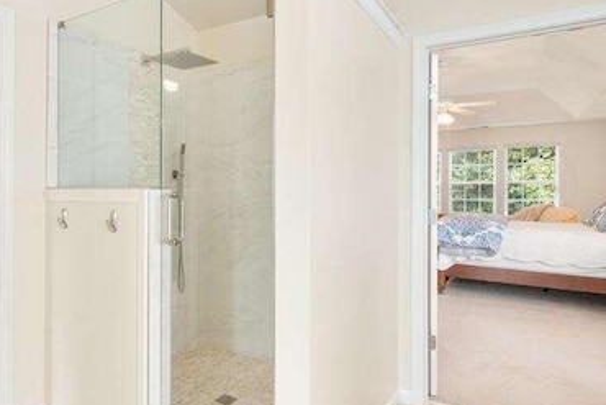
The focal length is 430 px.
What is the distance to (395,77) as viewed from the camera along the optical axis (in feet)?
8.18

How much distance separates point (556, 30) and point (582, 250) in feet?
9.78

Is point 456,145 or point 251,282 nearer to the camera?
point 251,282

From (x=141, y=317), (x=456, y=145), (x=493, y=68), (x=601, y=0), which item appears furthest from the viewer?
(x=456, y=145)

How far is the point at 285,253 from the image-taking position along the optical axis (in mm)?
1469

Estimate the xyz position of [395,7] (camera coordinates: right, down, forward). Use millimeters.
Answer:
(512, -1126, 2522)

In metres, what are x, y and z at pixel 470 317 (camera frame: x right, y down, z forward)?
(1.55, 1.08, 4.34)

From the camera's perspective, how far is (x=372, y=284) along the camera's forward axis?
83.4 inches

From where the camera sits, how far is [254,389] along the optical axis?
2171 mm

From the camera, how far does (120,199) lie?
186cm

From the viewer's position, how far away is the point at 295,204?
145 centimetres

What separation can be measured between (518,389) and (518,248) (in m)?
2.29

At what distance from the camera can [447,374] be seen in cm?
302

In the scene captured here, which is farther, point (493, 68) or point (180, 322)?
point (493, 68)

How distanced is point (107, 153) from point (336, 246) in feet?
4.53

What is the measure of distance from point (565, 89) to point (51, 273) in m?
6.26

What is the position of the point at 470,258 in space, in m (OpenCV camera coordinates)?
(1.81, 0.61, 5.04)

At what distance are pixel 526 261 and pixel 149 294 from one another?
4.21m

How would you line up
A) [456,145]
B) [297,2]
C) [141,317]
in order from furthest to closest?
[456,145], [141,317], [297,2]

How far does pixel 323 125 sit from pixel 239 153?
2.58 feet

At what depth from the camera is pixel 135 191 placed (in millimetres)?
1820

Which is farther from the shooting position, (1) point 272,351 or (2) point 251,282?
(2) point 251,282

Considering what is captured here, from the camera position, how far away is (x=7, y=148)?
1.92m
